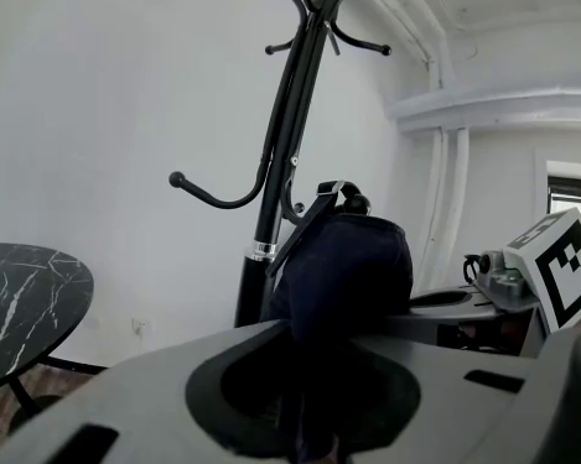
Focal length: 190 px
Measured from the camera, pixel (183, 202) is 722 mm away.
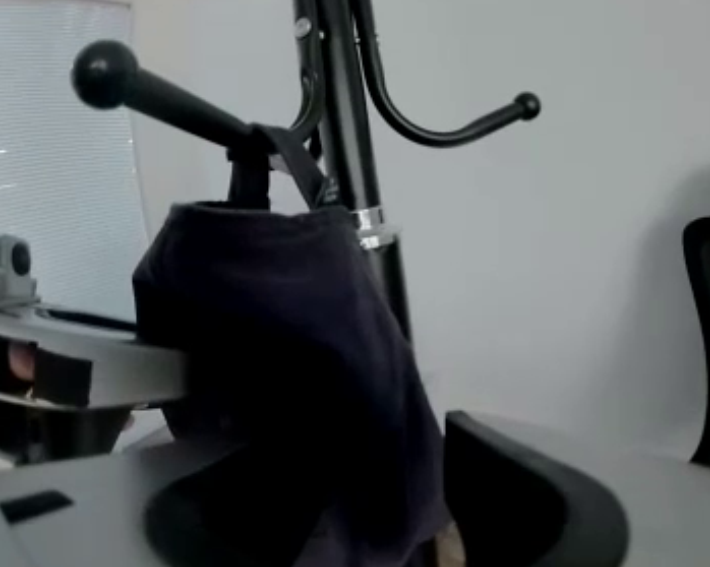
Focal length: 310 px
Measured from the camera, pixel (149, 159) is 1375 mm away.
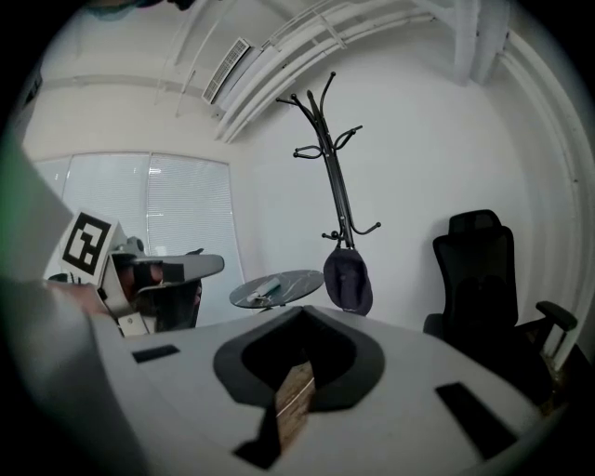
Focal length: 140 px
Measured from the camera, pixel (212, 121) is 1699 mm away.
